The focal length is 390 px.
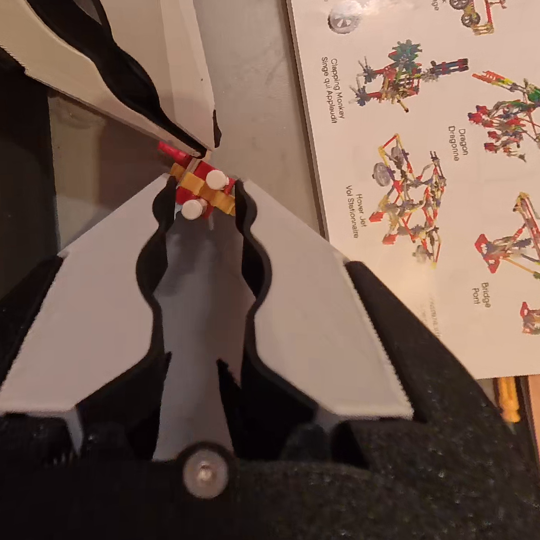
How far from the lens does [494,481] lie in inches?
2.54

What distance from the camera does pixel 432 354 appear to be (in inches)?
3.19

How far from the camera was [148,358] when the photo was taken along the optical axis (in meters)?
0.070

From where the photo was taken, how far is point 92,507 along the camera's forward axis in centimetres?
4.9

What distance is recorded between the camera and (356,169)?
0.165 m

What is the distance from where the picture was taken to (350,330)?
0.083 m

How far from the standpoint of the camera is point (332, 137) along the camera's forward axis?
0.163 meters

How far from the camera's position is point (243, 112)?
0.545 feet

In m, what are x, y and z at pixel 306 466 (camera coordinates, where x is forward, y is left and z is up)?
(0.058, -0.004, -0.025)

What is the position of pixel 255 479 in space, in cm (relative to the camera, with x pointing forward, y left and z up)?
(5.5, 0.3, -2.7)

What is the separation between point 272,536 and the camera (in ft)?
0.167
